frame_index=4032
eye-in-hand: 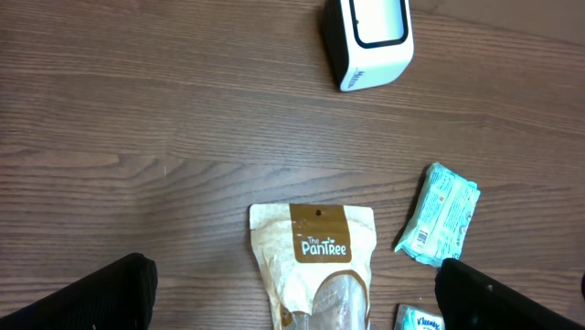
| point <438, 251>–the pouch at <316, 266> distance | 15.9 cm |
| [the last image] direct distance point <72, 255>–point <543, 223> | 60.4 cm |
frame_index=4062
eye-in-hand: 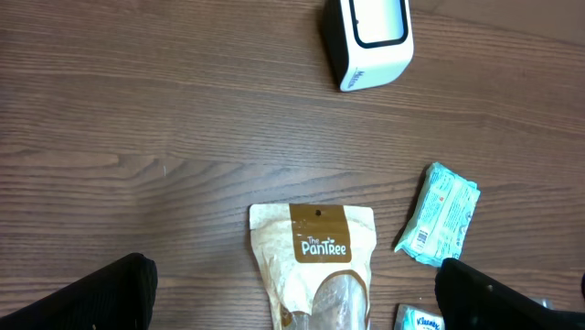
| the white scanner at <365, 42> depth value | 32.9 cm |
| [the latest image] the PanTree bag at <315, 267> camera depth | 30.6 cm |
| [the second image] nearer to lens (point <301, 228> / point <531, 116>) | Point <301, 228> |
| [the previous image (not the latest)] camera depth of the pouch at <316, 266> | 30.7 cm |
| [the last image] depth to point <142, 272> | 9.2 cm |
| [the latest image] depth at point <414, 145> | 40.2 cm |
